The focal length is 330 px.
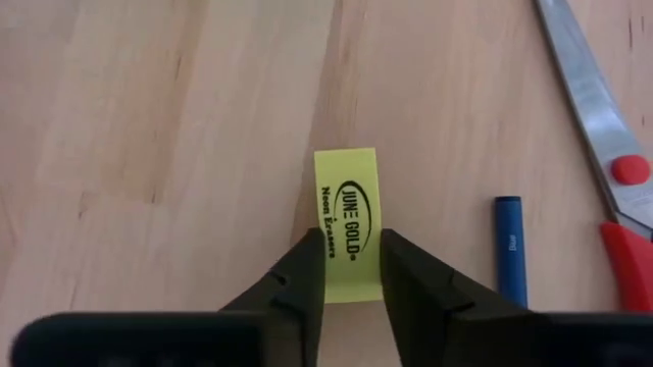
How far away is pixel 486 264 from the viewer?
10.1cm

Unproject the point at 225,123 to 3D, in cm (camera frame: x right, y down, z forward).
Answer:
(-3.1, -1.9, 10.4)

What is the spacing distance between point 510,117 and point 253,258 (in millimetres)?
92

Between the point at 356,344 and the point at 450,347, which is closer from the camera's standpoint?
the point at 450,347

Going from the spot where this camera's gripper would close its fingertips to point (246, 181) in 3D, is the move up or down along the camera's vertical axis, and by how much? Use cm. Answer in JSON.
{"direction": "up", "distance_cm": 2.0}

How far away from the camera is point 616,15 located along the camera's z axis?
4.28 inches

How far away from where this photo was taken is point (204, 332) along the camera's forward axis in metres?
0.035

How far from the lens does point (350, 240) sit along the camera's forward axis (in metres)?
0.097

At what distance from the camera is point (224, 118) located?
0.104 metres

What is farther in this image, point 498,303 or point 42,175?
point 42,175

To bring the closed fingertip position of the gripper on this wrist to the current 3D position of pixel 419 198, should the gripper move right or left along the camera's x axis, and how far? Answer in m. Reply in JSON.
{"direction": "right", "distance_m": 0.019}

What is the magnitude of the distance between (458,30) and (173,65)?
0.304 feet

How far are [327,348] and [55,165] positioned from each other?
100 millimetres

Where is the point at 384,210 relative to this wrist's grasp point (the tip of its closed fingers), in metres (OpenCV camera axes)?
(0.008, -0.011, -0.007)

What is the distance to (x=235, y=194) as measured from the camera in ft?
0.334

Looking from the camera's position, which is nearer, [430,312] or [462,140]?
[430,312]

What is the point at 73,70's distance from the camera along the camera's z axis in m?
0.105

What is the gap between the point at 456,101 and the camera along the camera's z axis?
0.105 metres

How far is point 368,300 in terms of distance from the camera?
0.097m

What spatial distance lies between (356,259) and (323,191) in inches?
0.87

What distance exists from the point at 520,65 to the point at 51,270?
6.29 inches

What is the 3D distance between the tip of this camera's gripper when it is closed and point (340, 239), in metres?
0.014

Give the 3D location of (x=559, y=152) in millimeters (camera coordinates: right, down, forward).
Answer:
(75, -11, 105)

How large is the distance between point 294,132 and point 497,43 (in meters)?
0.072

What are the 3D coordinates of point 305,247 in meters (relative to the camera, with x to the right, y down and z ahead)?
(-0.005, 0.017, 0.089)
